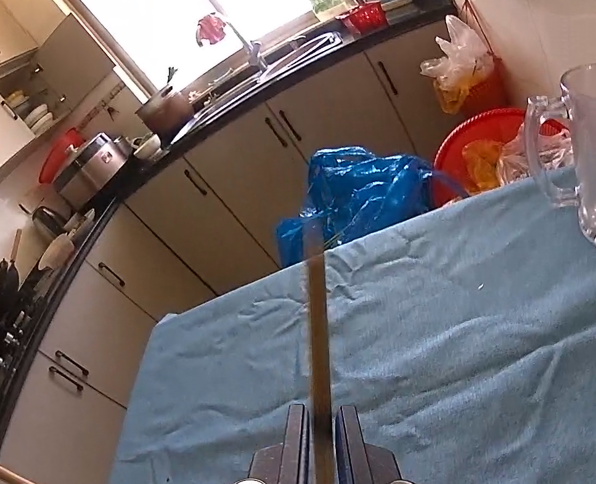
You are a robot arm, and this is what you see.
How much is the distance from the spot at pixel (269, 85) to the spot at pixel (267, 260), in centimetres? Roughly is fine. 77 cm
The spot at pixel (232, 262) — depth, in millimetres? 1686 mm
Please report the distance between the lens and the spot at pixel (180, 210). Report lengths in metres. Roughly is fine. 1.51 m
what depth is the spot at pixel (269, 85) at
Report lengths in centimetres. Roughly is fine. 120 cm
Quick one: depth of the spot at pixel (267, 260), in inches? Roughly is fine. 65 in
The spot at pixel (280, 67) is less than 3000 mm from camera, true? yes
